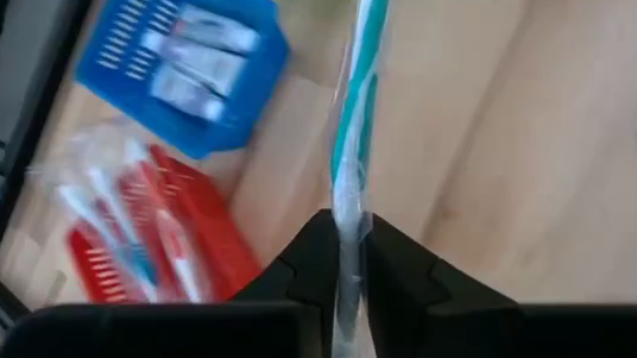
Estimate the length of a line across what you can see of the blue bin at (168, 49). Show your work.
True size ~ 15.1 cm
Edge pixels: (100, 18), (269, 96)
Size in pixels = sqrt((269 - 100)**2 + (96 - 18)**2) = 186 px
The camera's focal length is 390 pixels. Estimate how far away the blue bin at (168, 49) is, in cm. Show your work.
Depth = focal length * true size / size in pixels = 390 * 15.1 / 186 = 31.7 cm
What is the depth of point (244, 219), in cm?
29.7
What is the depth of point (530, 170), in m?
0.228
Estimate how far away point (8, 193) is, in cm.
39.6
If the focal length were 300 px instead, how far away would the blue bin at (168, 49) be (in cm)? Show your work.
Depth = focal length * true size / size in pixels = 300 * 15.1 / 186 = 24.4 cm
